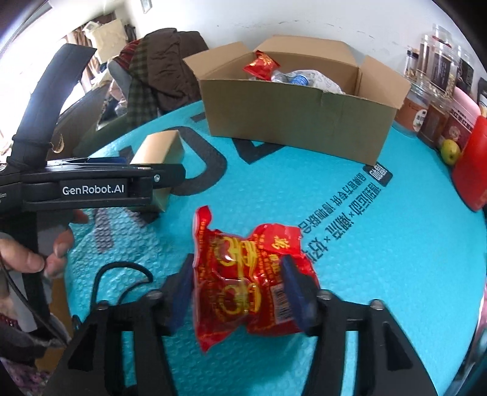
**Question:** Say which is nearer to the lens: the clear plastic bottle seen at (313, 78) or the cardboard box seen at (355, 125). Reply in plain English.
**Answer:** For the clear plastic bottle seen at (313, 78) versus the cardboard box seen at (355, 125), closer to the camera is the cardboard box.

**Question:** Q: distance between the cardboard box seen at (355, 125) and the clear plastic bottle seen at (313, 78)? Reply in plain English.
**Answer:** The cardboard box seen at (355, 125) and the clear plastic bottle seen at (313, 78) are 151 mm apart.

